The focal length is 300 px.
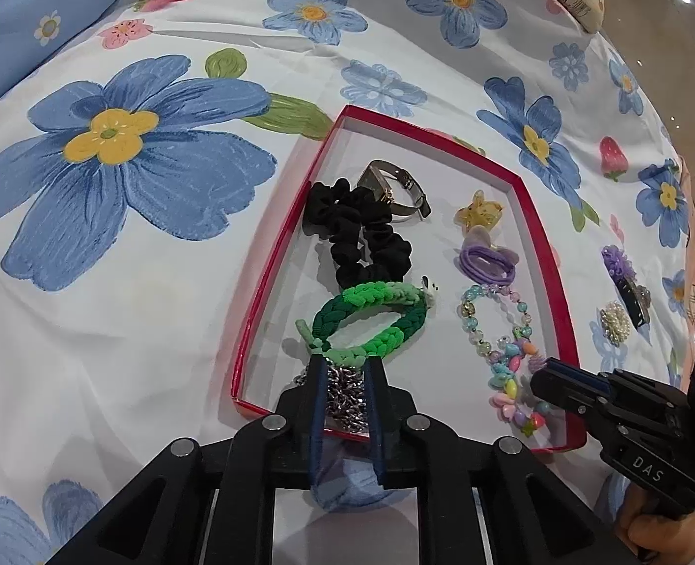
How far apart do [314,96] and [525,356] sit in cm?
31.3

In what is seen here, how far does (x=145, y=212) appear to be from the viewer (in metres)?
0.15

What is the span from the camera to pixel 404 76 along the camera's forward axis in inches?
13.29

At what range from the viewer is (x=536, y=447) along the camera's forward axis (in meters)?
0.15

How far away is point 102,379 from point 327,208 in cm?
15.9

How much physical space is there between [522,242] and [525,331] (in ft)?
0.36

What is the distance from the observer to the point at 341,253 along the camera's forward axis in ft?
0.55

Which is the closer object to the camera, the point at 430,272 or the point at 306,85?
the point at 430,272

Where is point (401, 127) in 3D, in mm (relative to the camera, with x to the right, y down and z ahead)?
(56, -161, 281)

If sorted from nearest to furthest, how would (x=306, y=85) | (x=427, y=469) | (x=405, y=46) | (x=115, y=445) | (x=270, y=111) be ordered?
(x=427, y=469), (x=115, y=445), (x=270, y=111), (x=306, y=85), (x=405, y=46)

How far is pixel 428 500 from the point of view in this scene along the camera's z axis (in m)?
0.05

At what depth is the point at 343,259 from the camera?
0.17m

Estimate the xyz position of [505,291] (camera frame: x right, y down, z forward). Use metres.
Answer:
(0.122, 0.007, 0.211)

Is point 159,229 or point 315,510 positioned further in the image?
point 159,229

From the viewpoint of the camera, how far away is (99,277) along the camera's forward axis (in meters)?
0.12

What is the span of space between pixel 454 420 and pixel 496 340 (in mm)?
69

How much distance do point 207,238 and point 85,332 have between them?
0.09 m

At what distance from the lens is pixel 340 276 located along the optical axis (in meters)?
0.17

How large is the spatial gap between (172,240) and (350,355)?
115mm

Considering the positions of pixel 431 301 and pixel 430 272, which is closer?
pixel 431 301

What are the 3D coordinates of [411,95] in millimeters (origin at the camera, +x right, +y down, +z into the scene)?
(84, -243, 332)

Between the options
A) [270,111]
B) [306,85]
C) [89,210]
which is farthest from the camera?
[306,85]

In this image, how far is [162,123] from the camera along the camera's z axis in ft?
0.61
